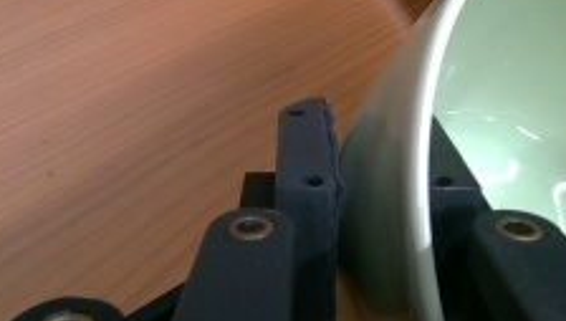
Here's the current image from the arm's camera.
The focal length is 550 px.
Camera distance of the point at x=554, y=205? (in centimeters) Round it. 16cm
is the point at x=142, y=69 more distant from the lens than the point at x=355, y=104 No
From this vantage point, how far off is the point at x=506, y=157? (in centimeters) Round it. 16cm
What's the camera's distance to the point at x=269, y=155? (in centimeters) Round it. 13cm
